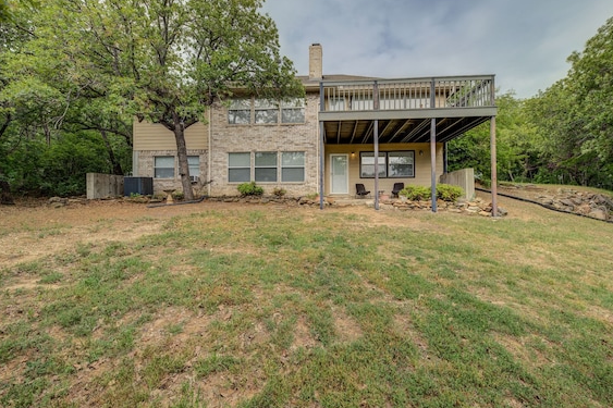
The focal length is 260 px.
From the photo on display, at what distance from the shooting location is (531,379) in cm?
198

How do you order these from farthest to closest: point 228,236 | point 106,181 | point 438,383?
point 106,181 → point 228,236 → point 438,383

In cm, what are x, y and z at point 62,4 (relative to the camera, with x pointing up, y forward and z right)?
(612, 805, -744)

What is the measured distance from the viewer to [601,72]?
10.4 m

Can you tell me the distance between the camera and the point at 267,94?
1079cm

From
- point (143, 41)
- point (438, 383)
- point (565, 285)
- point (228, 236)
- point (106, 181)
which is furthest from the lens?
point (106, 181)

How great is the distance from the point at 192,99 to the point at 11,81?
5.59 metres

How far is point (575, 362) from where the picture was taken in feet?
7.03

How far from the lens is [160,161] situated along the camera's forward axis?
42.1 ft

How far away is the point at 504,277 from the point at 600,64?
13.5m

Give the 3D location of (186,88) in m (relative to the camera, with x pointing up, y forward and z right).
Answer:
(4.12, 9.24, -4.22)

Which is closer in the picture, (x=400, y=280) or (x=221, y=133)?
(x=400, y=280)

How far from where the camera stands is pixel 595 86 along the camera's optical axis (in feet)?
35.4

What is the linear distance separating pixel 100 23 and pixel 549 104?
2411cm

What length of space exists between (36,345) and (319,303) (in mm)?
2612

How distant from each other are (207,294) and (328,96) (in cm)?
1017

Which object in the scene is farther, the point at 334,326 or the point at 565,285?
the point at 565,285

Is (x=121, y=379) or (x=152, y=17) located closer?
(x=121, y=379)

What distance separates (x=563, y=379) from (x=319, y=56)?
13909mm

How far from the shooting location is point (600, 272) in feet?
12.9

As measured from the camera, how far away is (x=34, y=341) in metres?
2.44

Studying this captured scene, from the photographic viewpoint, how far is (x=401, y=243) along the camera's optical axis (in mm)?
5110

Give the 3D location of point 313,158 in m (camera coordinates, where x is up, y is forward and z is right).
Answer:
(2.13, 11.80, 0.34)
